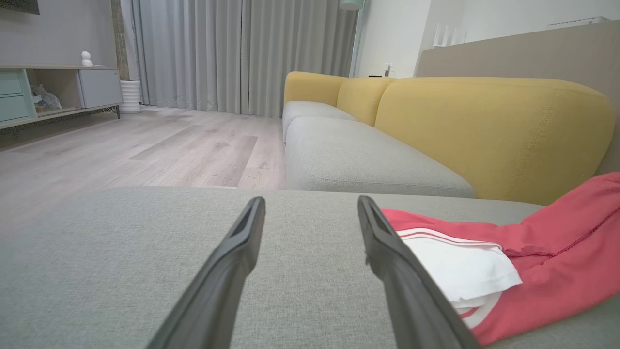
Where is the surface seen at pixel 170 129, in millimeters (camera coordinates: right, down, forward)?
(-1317, -526, 2210)

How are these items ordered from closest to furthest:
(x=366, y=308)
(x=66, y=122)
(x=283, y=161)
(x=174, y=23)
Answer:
(x=366, y=308), (x=283, y=161), (x=66, y=122), (x=174, y=23)

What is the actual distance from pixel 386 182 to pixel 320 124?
2.203 ft

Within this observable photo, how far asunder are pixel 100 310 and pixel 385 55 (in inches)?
103.02

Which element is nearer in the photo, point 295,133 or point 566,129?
point 566,129

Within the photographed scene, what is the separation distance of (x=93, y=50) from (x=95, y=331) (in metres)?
3.29

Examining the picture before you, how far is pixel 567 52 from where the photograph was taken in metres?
0.76

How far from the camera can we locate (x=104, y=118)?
2.29 metres

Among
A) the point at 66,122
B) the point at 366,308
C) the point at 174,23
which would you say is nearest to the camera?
the point at 366,308

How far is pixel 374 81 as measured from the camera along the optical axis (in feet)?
5.90

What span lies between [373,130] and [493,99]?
25.09 inches

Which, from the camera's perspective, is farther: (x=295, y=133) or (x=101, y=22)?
(x=101, y=22)

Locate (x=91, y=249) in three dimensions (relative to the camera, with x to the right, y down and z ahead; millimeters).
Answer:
(-244, 72, 253)

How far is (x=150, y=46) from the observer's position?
303.3cm

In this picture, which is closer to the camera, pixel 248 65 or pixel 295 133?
pixel 295 133

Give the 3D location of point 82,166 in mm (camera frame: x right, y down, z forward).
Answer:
(-1268, -101, 1267)

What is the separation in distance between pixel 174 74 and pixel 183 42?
0.44m

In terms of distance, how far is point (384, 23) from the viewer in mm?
2304

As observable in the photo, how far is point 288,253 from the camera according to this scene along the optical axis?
27.3cm

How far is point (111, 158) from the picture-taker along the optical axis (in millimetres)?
1415

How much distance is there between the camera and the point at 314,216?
35.6 centimetres

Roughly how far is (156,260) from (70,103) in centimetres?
257.1

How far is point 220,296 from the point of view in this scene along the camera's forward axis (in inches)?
2.42
